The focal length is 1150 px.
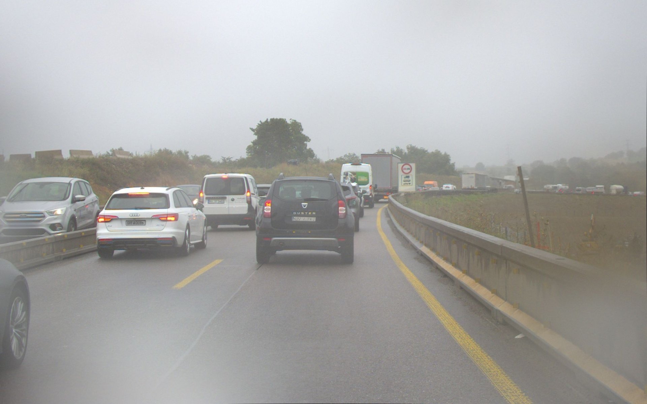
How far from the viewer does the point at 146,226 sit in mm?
22020

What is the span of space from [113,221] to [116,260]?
2.43 ft

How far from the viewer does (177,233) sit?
22092 millimetres

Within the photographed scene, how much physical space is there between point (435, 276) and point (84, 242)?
11616 millimetres

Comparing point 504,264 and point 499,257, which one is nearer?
point 504,264

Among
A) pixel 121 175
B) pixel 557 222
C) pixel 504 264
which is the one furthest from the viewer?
pixel 121 175

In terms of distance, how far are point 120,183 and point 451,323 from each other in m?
9.69

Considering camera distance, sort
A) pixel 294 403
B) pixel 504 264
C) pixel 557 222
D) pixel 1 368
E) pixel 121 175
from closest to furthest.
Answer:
1. pixel 294 403
2. pixel 1 368
3. pixel 504 264
4. pixel 557 222
5. pixel 121 175

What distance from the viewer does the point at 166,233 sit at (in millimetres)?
22027

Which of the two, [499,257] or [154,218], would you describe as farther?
[154,218]

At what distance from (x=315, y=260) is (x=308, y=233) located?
0.49 metres

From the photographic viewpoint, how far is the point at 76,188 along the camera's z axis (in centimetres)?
2181

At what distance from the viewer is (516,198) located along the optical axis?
14.2 m

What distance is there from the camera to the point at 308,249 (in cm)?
2047

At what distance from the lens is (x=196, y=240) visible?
22.2 meters

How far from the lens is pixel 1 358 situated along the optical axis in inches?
350

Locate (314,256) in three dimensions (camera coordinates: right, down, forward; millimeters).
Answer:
(-112, 1034, 20430)

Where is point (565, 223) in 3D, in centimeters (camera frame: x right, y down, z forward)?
(298, 30, 1410)

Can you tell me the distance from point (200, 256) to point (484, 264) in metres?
9.46

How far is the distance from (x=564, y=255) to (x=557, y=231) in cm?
30

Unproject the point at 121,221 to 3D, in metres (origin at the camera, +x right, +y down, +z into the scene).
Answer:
(-3.83, 0.45, 22.08)

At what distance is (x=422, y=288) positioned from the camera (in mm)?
14284

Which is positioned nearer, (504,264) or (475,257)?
(504,264)
